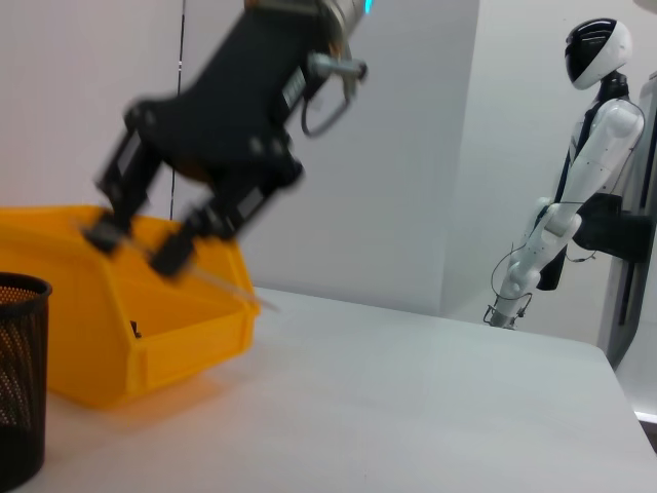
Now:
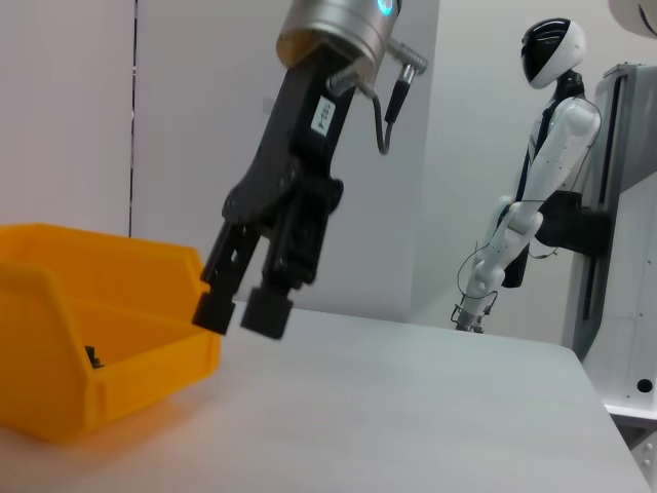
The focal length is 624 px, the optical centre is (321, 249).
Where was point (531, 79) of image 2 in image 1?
[574, 80]
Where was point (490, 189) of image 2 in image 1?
[528, 190]
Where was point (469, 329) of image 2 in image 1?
[500, 327]
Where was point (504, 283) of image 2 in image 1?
[539, 286]
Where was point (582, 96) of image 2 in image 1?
[626, 97]
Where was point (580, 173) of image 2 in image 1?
[621, 175]
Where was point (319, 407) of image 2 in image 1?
[346, 389]
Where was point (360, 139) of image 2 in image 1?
[396, 134]
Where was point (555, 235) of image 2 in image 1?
[594, 238]
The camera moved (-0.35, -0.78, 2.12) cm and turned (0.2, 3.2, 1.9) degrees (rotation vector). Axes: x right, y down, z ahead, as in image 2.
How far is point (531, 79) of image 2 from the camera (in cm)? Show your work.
Same point in image 1: (574, 80)
Lens distortion: small
With the camera's turn undone = (574, 80) rotated by (-0.2, -3.2, -1.9) degrees = (529, 78)
Shift in x = 529 - 531 = -2 px, too small to triangulate
Estimated depth ≈ 191.7 cm
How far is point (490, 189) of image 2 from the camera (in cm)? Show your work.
Same point in image 1: (528, 190)
Lens distortion: small
With the camera's turn undone = (528, 190) rotated by (-0.2, -3.2, -1.9) degrees = (488, 187)
Shift in x = 488 - 490 = -2 px, too small to triangulate
Estimated depth ≈ 236.9 cm
